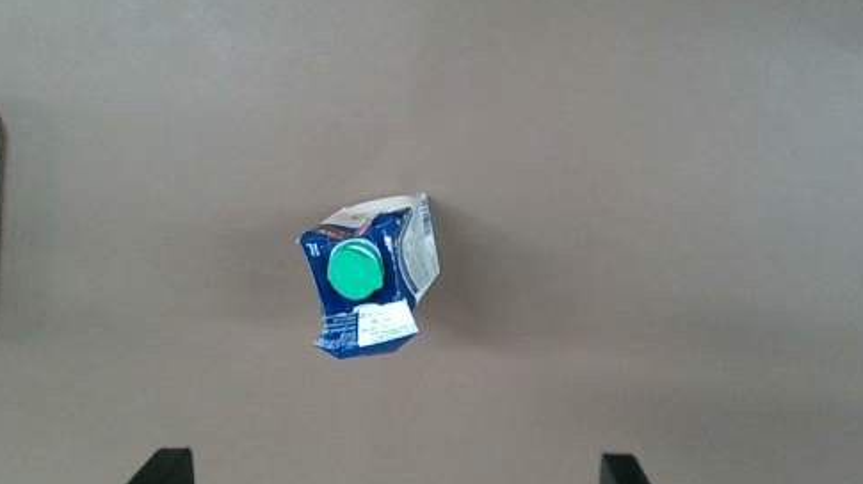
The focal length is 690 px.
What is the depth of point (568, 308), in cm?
58.7
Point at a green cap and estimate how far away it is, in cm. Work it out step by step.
Pixel: (356, 271)
Edges: (355, 239), (355, 299)
Size in pixels = 299 - 239 = 60 px
Actual size ≈ 3.6 cm
Depth = focal length · actual size / size in pixels = 690 · 3.6 / 60 = 41.4 cm
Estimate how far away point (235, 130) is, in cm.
58.2
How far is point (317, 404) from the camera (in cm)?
60.8
